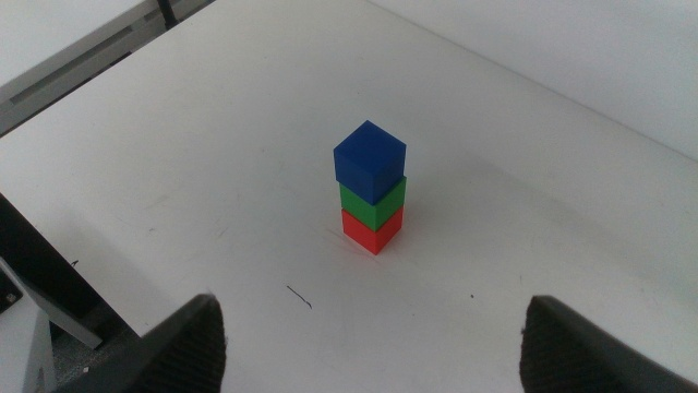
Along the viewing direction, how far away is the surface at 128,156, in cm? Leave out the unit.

64.2

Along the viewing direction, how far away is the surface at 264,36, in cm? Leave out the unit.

75.8

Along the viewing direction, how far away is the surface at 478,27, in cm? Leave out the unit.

72.9

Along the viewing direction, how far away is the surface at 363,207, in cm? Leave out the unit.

48.8

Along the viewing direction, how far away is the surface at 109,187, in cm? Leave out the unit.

61.7

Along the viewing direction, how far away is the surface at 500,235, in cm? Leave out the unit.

56.6

